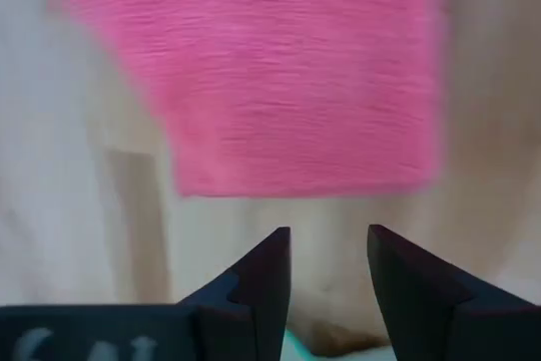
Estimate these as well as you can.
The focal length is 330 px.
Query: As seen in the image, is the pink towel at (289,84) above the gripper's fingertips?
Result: yes
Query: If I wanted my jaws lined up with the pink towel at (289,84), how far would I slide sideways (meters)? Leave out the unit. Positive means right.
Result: -0.014
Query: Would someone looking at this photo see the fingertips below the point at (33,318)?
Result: no
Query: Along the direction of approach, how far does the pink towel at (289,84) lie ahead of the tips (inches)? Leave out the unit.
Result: 1.7
